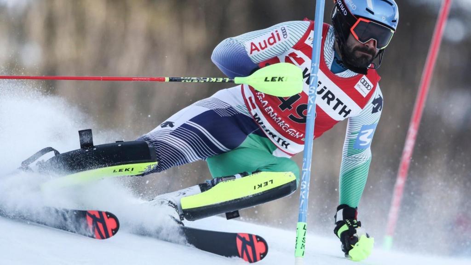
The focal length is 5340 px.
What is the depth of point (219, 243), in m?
18.952
